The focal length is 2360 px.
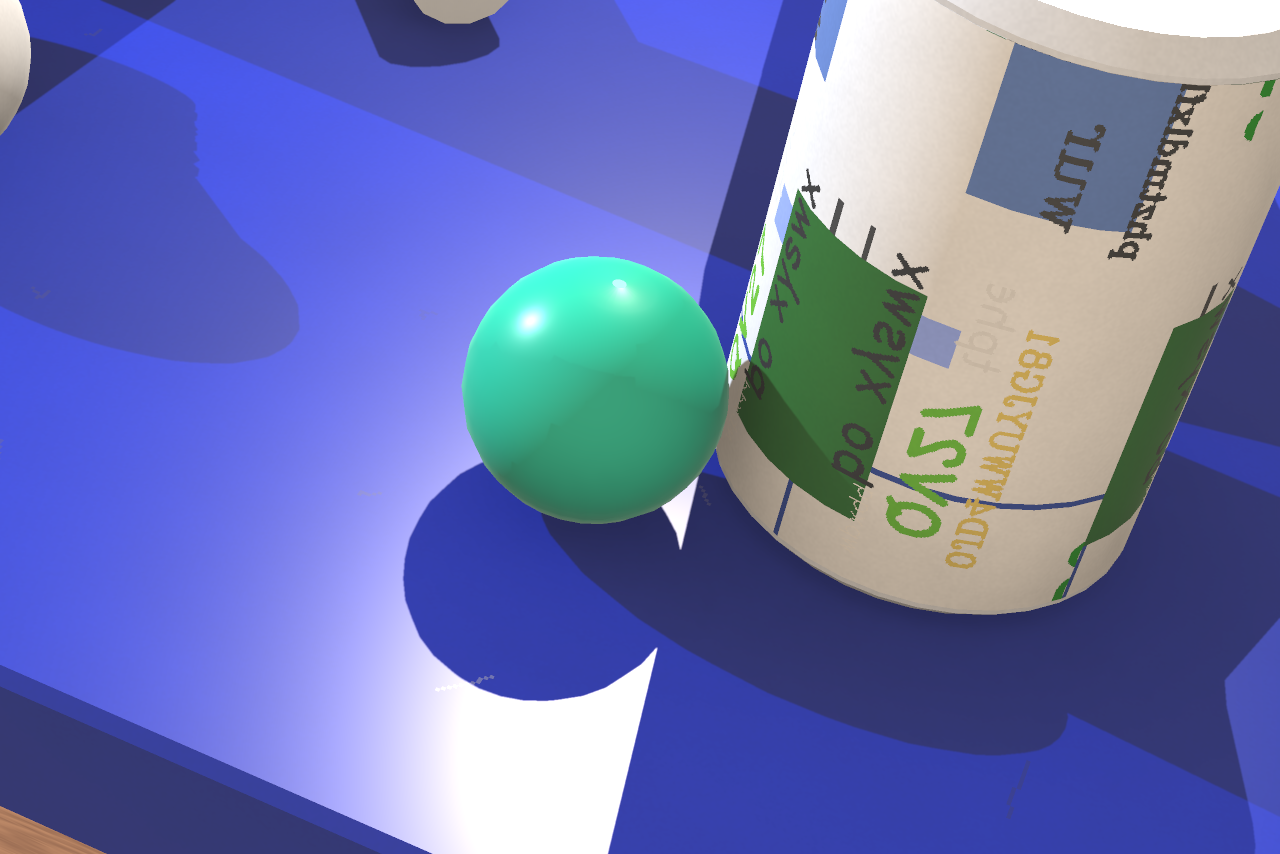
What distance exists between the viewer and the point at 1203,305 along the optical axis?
353mm

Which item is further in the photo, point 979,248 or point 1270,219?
point 1270,219

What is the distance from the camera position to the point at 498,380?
1.193 feet

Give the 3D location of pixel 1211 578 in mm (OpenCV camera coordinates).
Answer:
(98, 26, 405)

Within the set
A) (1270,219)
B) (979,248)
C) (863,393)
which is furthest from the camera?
(1270,219)

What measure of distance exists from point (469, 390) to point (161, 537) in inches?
2.08

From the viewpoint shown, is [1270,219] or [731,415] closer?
[731,415]

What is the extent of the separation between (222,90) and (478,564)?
13.8cm

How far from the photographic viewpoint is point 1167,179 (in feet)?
1.077

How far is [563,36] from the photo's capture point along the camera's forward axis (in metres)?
0.504

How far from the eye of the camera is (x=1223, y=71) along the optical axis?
31.9cm

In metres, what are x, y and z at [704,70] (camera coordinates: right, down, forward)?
(0.014, -0.076, 0.504)

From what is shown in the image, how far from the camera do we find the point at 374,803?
0.333 m

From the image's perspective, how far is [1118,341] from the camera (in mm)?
347

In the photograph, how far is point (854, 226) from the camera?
1.145 feet

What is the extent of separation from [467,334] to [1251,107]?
151mm

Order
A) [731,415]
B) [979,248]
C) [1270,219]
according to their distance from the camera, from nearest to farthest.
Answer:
[979,248], [731,415], [1270,219]

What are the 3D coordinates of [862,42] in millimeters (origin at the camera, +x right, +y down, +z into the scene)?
(32, -55, 338)

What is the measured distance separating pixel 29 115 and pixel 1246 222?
0.229m

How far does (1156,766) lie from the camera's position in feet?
1.207

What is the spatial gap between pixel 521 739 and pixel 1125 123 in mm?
124

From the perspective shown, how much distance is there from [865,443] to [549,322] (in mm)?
52

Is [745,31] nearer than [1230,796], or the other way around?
[1230,796]
